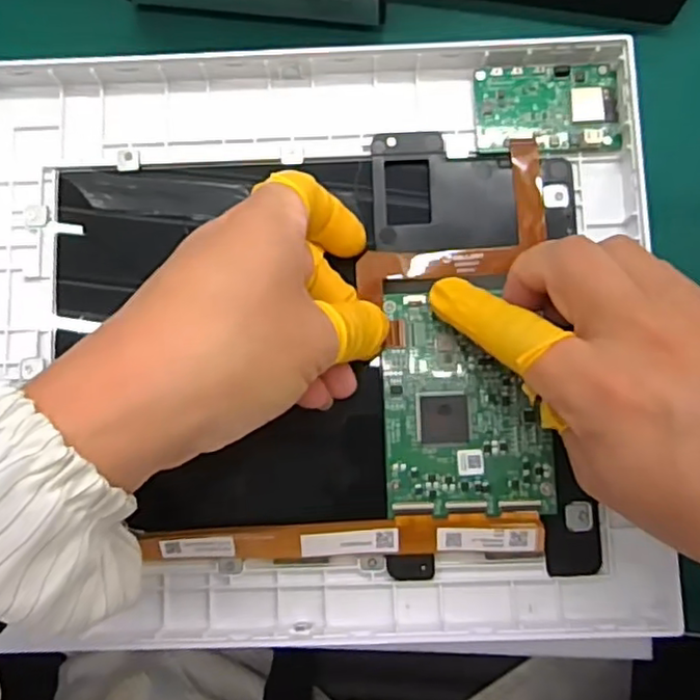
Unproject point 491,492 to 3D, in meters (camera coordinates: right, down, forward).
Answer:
(0.059, 0.059, 0.272)

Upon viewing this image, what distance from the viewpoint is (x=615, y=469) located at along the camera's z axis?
21.8cm

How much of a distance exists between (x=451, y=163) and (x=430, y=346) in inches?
3.29

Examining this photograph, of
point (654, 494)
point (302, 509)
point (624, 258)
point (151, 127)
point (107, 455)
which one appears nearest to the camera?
point (107, 455)

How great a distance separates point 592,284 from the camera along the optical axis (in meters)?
0.227

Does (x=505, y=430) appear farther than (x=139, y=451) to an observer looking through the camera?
Yes

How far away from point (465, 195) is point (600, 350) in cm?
10.6

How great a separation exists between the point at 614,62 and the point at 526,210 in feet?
0.255

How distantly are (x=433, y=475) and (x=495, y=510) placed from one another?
0.029 m

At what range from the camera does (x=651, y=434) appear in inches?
8.16

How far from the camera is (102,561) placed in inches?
7.20

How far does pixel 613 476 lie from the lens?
0.219m

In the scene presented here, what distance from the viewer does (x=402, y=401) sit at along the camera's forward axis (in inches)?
10.95

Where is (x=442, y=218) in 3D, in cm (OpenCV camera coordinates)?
(4.2, -5.9, 29.5)

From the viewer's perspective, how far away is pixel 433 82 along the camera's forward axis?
0.993 feet

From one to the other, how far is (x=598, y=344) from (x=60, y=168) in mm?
242

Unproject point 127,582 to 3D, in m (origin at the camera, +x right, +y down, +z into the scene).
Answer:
(-0.064, 0.067, 0.189)

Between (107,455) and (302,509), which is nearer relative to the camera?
(107,455)

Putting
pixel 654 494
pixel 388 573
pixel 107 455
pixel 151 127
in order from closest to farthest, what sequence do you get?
1. pixel 107 455
2. pixel 654 494
3. pixel 388 573
4. pixel 151 127

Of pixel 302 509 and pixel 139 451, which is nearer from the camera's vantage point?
pixel 139 451

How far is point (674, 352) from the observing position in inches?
8.37

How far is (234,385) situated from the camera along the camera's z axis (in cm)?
19.5

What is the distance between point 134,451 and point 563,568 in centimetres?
18.6
